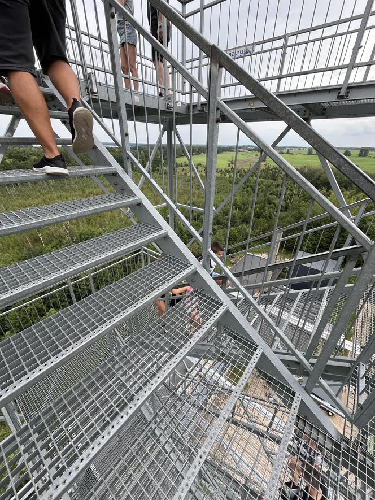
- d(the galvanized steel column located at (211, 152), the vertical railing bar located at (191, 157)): 0.2 m.
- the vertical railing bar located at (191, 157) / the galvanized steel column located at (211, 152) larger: The galvanized steel column.
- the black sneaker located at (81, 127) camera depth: 1.4 m.
